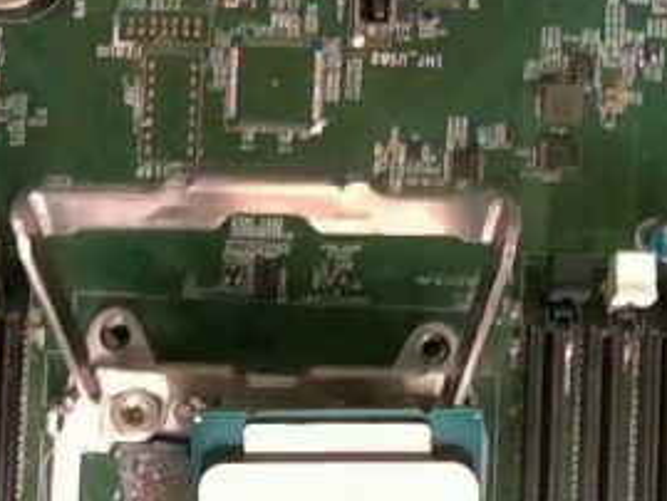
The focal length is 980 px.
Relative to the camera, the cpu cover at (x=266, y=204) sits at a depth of 0.174 m.
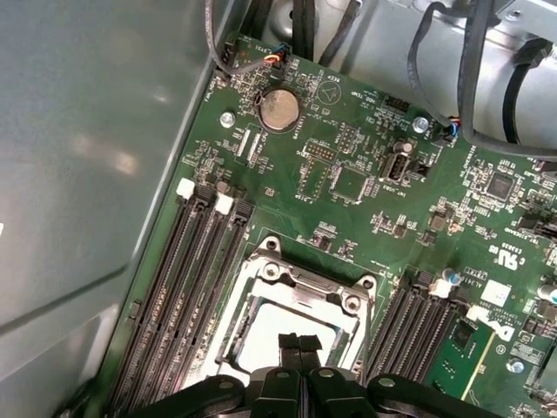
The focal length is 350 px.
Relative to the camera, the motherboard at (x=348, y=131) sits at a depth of 0.180 m.
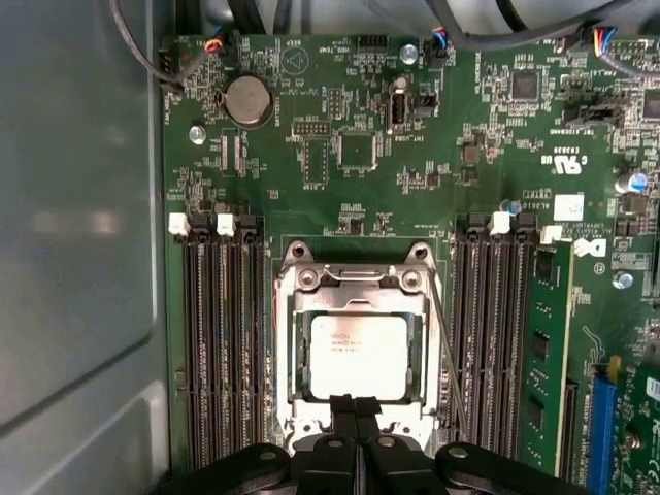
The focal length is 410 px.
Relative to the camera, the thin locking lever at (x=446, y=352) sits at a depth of 0.189 m.
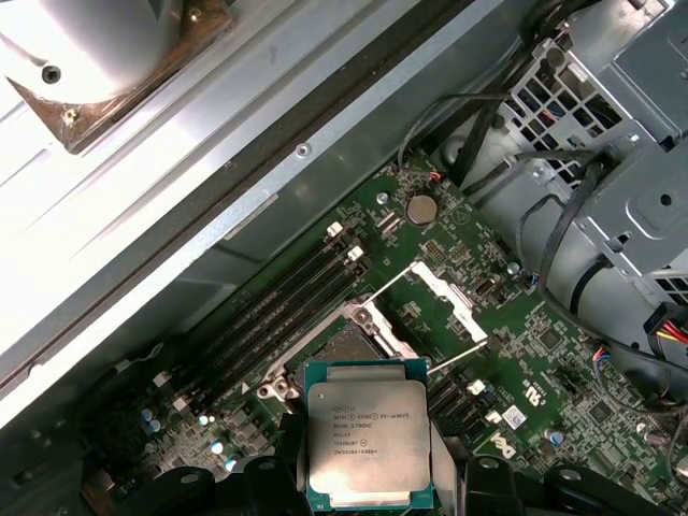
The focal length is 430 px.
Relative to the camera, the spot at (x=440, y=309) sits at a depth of 0.288 m.
